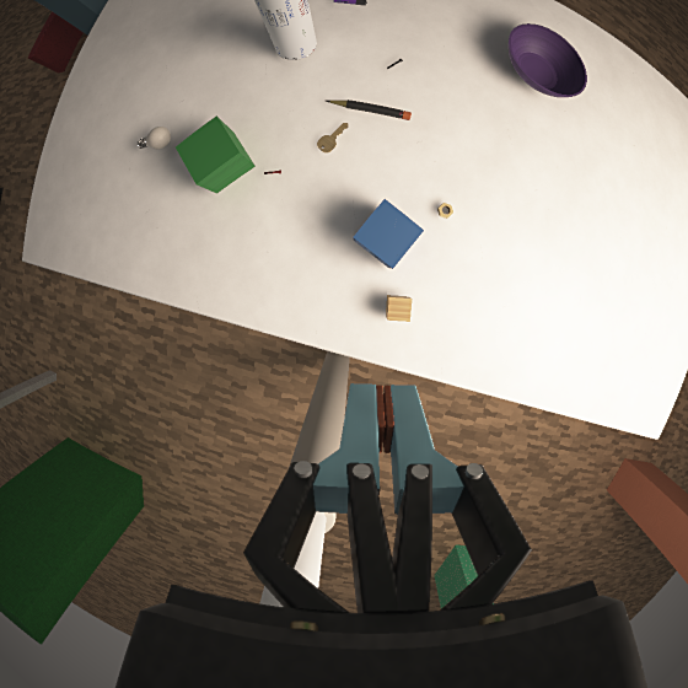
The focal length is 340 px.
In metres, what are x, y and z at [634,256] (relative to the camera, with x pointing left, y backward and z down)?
(-0.427, -0.356, -0.129)

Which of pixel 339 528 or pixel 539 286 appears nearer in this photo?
pixel 539 286

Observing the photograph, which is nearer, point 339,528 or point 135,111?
point 135,111

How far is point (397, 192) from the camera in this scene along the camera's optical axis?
360 mm

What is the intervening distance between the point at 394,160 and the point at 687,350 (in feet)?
1.978

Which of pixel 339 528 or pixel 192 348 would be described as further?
pixel 339 528

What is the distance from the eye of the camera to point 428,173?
1.156 feet

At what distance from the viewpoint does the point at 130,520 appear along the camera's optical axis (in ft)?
4.865

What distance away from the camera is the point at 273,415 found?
145.1 centimetres

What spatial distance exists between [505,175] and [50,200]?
0.675 meters

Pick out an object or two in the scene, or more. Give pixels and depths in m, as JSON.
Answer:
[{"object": "block", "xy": [387, 234], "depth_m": 0.323}, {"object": "key", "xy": [331, 139], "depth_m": 0.344}, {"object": "cube", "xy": [214, 156], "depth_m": 0.302}, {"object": "bulb", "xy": [155, 138], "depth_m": 0.321}, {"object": "can", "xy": [289, 27], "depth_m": 0.247}, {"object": "nut", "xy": [440, 210], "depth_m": 0.354}]

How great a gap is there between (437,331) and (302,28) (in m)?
0.394

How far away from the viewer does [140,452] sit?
155.1cm

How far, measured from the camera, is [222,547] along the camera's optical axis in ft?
5.543

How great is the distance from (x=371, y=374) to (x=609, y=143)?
117.7 cm

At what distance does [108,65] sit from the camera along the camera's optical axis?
0.312 meters

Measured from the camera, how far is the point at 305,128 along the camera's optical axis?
1.129 ft

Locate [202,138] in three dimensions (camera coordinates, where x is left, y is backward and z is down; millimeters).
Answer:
(154, -297, -223)
